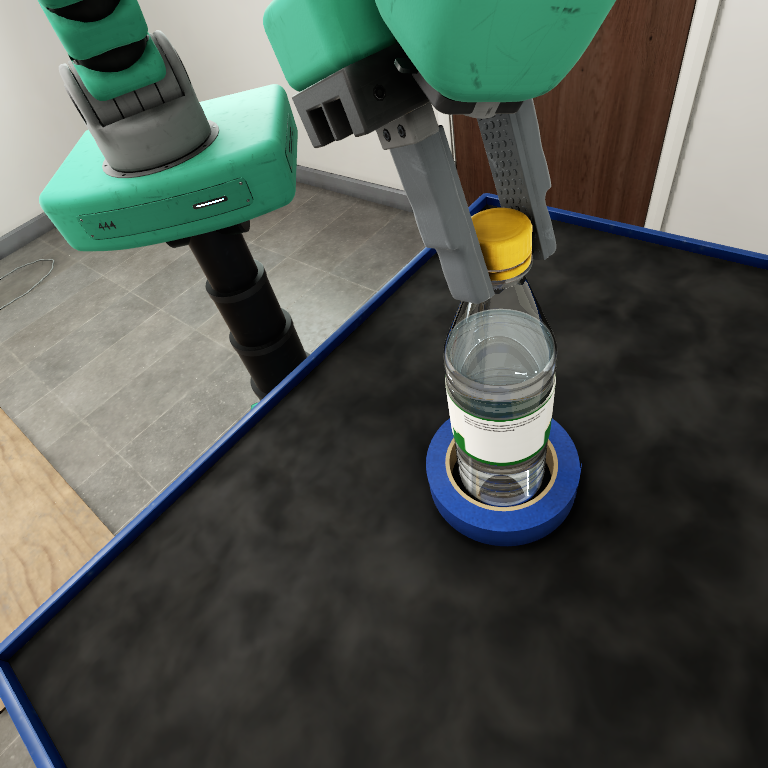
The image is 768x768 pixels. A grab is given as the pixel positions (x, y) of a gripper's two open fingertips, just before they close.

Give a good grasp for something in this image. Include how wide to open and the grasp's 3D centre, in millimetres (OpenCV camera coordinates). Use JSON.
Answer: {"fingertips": [[429, 390], [572, 388]], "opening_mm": 83, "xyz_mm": [69, 3, 302]}

